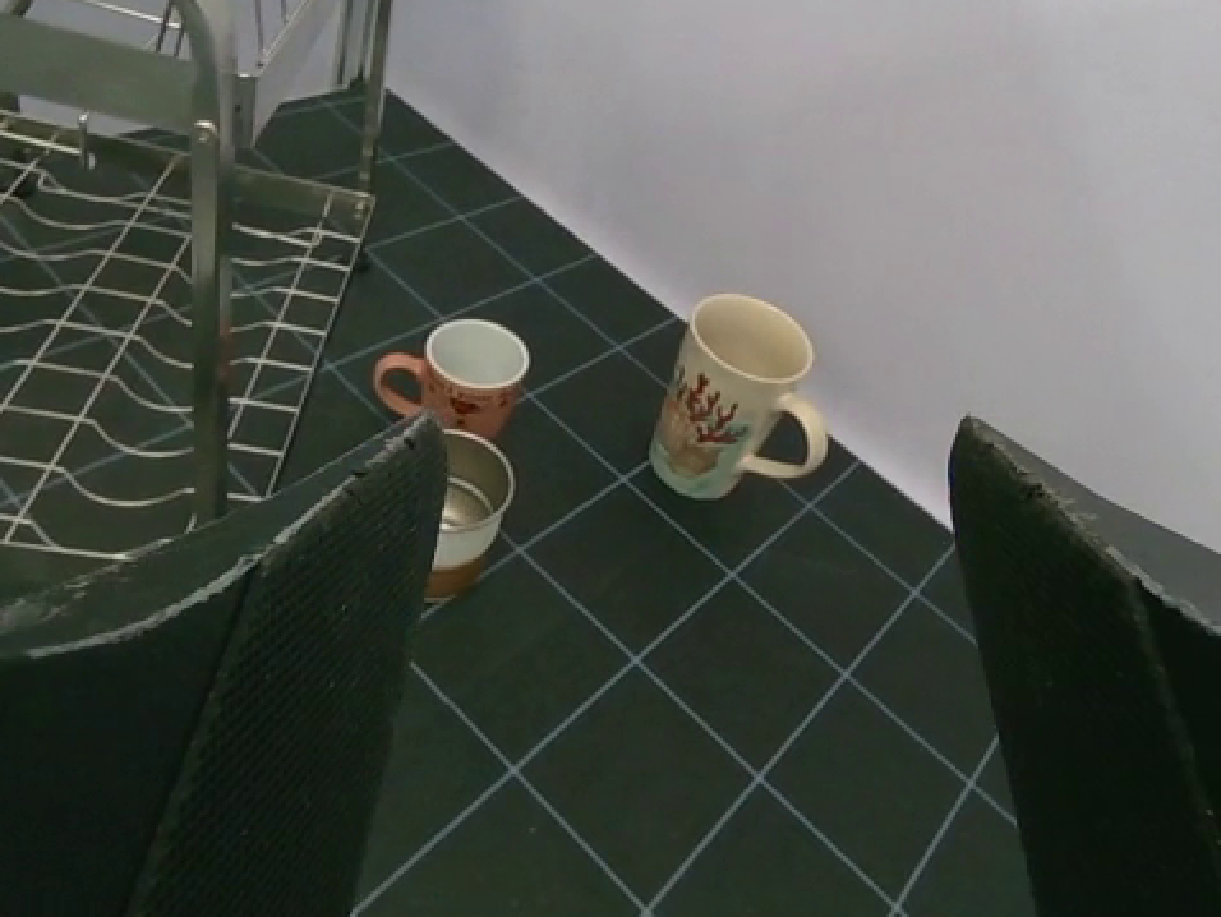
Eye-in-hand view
Query: Would panning the wrist camera slightly left bring the handle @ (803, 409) nearer the image centre?
a) no
b) yes
Result: a
Query: If the robot grabbed at the view's centre and missed the handle, on which side of the handle did that attempt land, left or right?
a) right
b) left
Result: b
